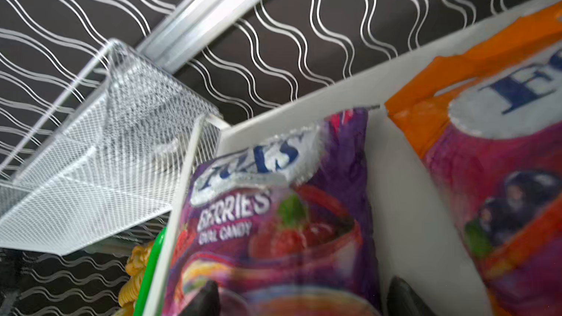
**Question:** Compared with the glossy candy packet at [282, 214], does the orange packet at [558, 167] need the focus ring turned more toward minimum focus?
**Answer:** Yes.

**Question:** If this photo were printed on thin paper and viewed from the printed side, on which side would the orange packet at [558, 167] be: right or left?
**Answer:** Right.

**Question:** If a depth image from this camera shows near things brighter, would the glossy candy packet at [282, 214] appear brighter than the orange packet at [558, 167]?
**Answer:** No.

